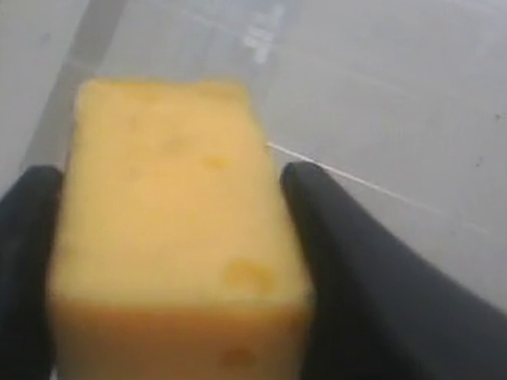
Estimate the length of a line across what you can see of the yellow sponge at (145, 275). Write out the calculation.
Real size ≈ 3.2 cm
Endpoints: (48, 273), (310, 281)
Size in pixels = sqrt((310 - 48)^2 + (281 - 273)^2) = 262 px
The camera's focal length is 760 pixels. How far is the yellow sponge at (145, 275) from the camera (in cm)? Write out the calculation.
Distance = focal length * real size / size in pixels = 760 * 3.2 / 262 = 9.3 cm
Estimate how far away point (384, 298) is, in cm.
8.0
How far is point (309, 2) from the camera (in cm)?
36.7
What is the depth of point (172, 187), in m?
0.10
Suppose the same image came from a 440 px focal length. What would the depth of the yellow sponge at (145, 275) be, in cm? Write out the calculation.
Distance = focal length * real size / size in pixels = 440 * 3.2 / 262 = 5.4 cm
